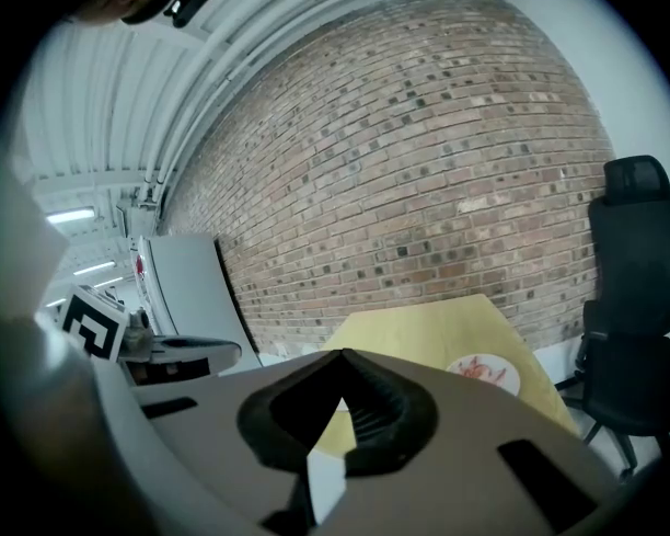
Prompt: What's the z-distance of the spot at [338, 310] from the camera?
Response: 87.2cm

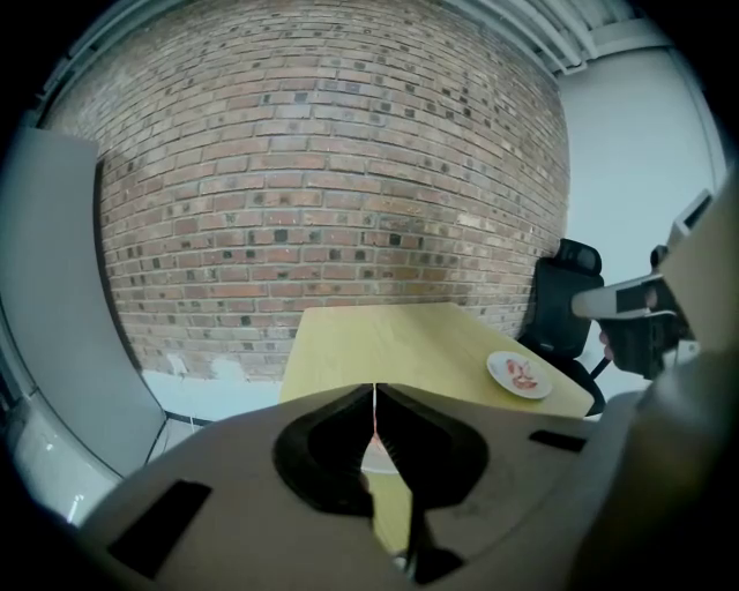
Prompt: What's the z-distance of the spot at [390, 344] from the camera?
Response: 41.8cm

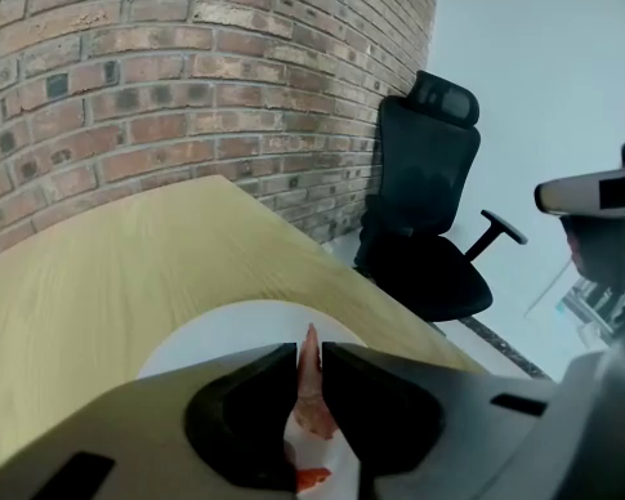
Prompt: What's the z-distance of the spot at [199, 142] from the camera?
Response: 35.0cm

